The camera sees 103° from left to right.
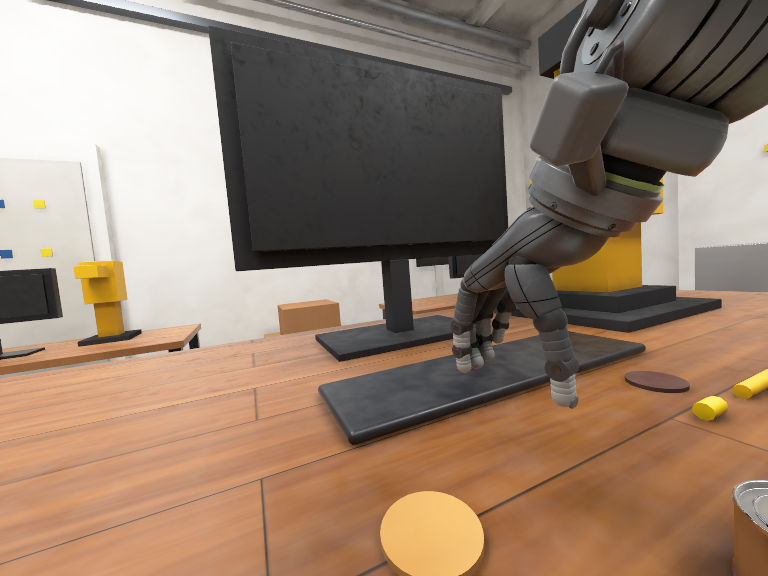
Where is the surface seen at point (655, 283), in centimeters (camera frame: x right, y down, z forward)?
(270.1, -4.5, 304.3)

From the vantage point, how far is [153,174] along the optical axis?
257.2cm

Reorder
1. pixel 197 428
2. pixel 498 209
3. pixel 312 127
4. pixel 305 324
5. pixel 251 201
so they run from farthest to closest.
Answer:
pixel 305 324
pixel 498 209
pixel 312 127
pixel 251 201
pixel 197 428

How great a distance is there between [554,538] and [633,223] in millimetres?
222

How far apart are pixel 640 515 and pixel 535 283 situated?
0.693 feet

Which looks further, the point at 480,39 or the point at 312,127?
the point at 480,39

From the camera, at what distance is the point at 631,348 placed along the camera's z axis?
571mm

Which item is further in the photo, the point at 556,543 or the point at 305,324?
the point at 305,324

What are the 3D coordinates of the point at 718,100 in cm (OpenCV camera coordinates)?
(14.0, -7.8, 12.8)

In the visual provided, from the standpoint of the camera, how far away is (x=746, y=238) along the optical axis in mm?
2410

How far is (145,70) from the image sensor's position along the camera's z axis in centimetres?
252.8

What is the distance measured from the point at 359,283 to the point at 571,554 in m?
3.174

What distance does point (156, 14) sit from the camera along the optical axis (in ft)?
8.141

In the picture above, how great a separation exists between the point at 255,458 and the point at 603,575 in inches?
12.67

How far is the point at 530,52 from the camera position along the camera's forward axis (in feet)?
13.223

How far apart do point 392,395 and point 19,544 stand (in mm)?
370

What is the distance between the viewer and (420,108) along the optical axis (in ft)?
2.730

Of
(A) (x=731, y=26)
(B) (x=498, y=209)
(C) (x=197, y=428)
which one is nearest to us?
(A) (x=731, y=26)

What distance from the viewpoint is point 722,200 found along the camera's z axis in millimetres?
2508

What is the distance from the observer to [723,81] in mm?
121

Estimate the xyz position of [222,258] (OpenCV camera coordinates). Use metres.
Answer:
(-1.478, -0.270, 2.800)

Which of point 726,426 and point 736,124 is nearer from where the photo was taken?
point 726,426

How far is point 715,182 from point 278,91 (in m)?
3.537
